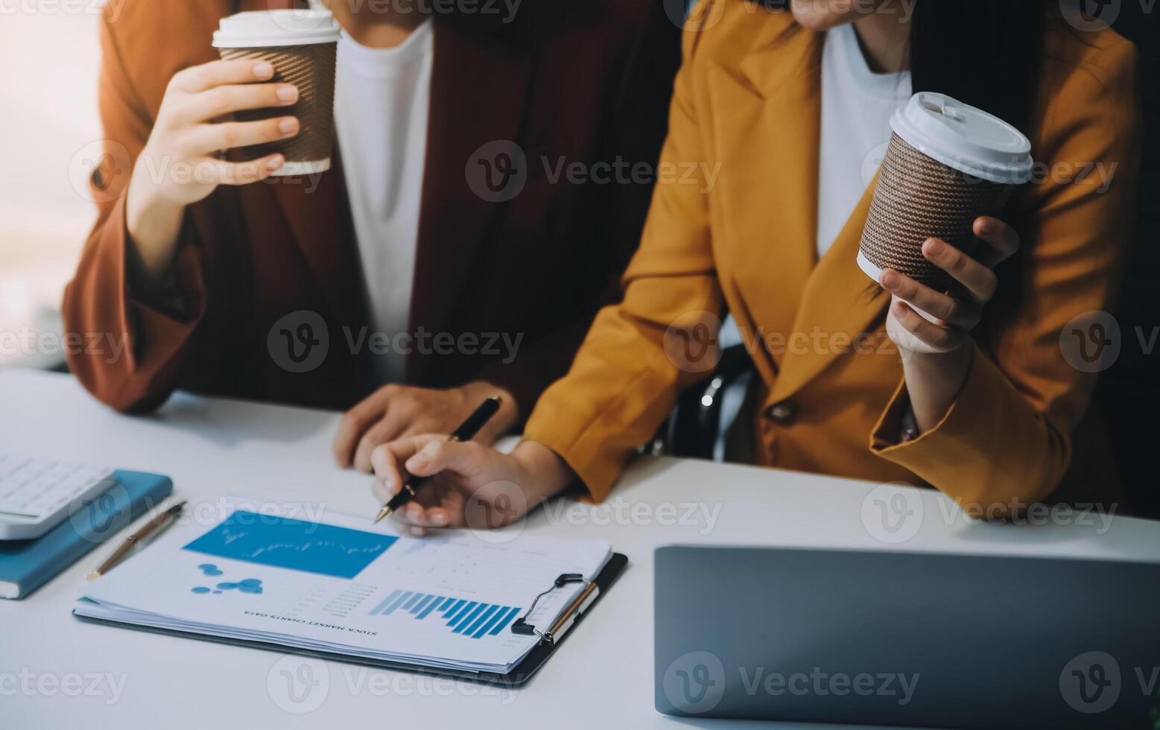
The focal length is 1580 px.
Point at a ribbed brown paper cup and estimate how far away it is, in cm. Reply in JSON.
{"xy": [939, 183], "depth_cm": 84.9}
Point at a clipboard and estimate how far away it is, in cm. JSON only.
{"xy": [416, 669], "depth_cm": 85.9}
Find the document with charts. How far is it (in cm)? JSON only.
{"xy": [348, 586], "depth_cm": 93.0}
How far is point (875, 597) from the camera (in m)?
0.791
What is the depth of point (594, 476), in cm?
106.1
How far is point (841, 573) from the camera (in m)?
0.787
